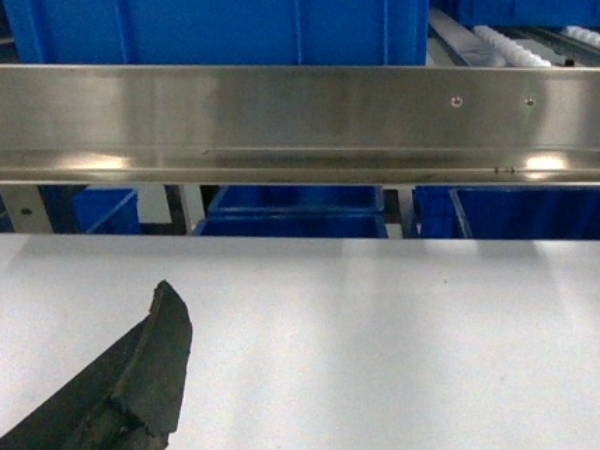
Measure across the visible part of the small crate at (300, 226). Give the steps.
Real span ≈ 35.1 cm
Opposite edges: (196, 226), (384, 226)
Apparent span = 384 - 196 = 188 px
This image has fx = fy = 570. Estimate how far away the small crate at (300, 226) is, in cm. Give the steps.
Distance from the camera = focal length * real span / apparent span = 570 * 35.1 / 188 = 106.4 cm
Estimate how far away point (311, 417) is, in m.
0.378
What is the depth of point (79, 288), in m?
0.485
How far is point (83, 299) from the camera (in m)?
0.473
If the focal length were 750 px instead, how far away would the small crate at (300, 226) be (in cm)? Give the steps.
Distance from the camera = focal length * real span / apparent span = 750 * 35.1 / 188 = 140.0 cm
